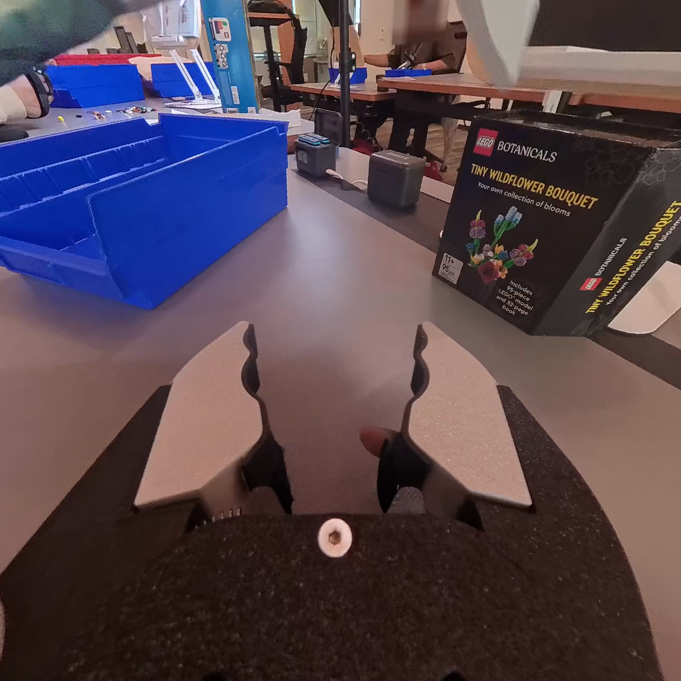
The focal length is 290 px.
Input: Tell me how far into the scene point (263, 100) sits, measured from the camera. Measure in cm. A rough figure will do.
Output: 416 centimeters
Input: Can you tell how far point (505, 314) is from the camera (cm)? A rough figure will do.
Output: 25 centimeters
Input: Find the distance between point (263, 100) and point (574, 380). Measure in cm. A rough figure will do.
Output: 546 centimeters
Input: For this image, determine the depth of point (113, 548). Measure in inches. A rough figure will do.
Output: 2 inches
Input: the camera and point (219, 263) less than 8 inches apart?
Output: no
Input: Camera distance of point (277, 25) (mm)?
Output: 3340 millimeters
